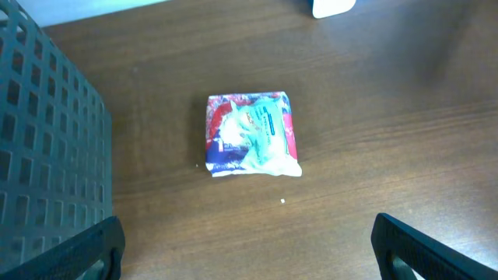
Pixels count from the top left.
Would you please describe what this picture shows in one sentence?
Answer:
A small, shiny packet in red, teal, white and purple lies on a brown wooden surface beside a grey perforated basket, with dark gripper tips at the lower corners and part of a white object at the top edge.
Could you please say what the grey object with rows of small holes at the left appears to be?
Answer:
A perforated basket
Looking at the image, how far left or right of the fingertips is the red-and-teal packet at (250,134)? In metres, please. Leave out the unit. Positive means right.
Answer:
0.002
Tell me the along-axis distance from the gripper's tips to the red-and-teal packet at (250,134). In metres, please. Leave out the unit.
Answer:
0.260
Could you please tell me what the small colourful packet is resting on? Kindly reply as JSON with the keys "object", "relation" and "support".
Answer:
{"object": "small colourful packet", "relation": "on", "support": "brown wooden surface"}
